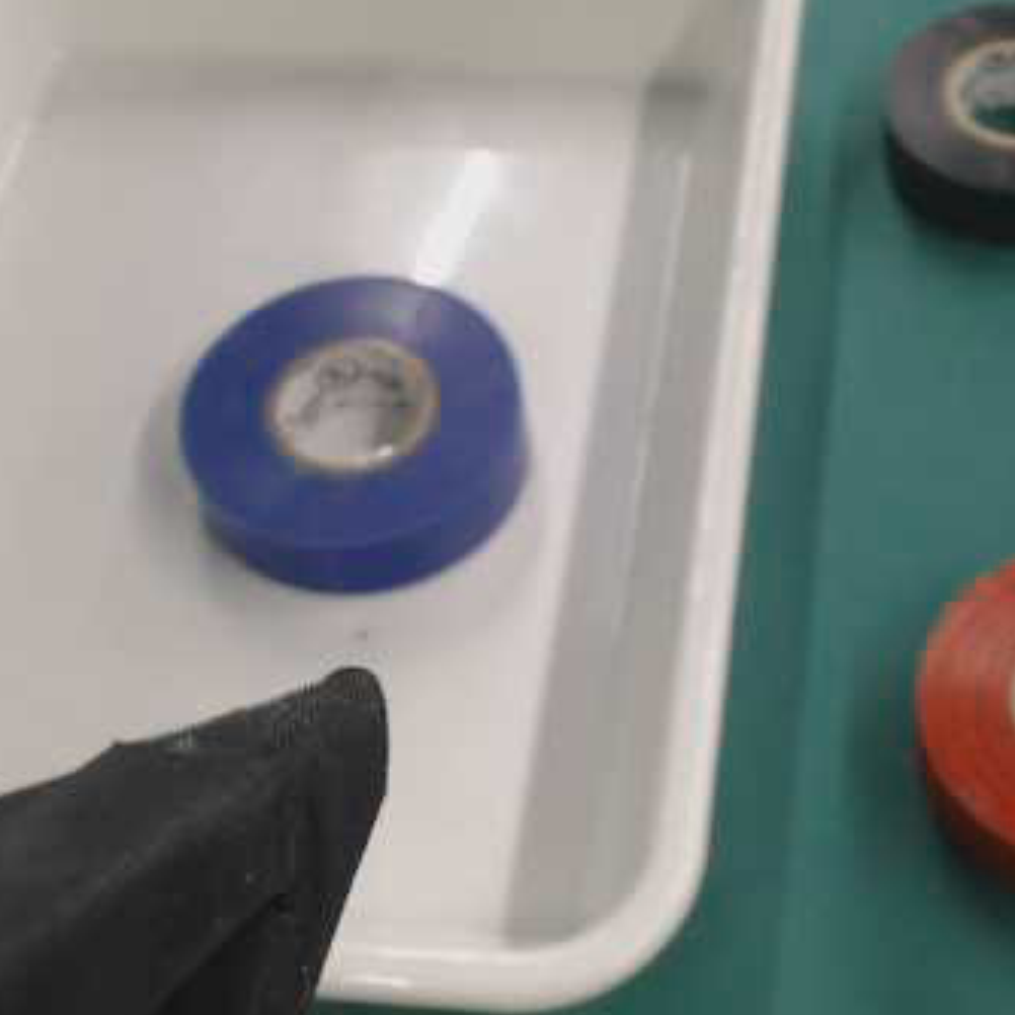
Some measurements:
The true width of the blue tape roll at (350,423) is 2.9 inches.
